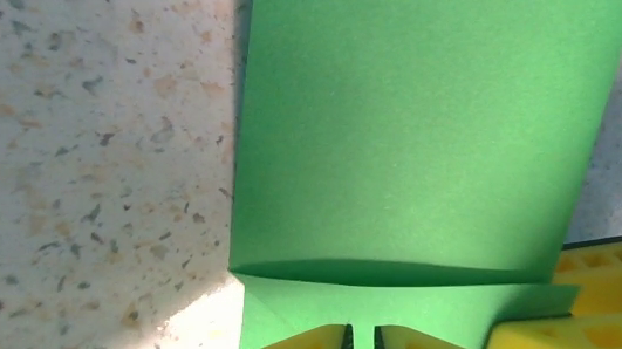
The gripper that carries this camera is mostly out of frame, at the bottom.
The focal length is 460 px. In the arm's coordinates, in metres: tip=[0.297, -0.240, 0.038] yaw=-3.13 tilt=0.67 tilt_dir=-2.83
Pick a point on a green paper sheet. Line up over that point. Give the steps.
Green paper sheet: pixel (436, 40)
Where the gripper would land: (303, 296)
Gap right in the image ≈ 0.036 m
Gap up in the image ≈ 0.061 m
Image right, in the arm's axes = (cos(yaw), sin(yaw)) = (cos(-3.13), sin(-3.13)) = (-1.000, -0.012)
Image up, in the arm's axes = (-sin(yaw), cos(yaw)) = (0.012, -1.000)
Move = gap right × image right + gap up × image up = 0.036 × (-1.000, -0.012) + 0.061 × (0.012, -1.000) = (-0.035, -0.061) m
Goal = tip + move = (0.297, -0.240) + (-0.035, -0.061) = (0.262, -0.301) m
Length of the move = √((-0.035)² + (-0.061)²) = 0.070 m
Lined up before moving (within 0.02 m)? 0.070 ≥ 0.02, so no
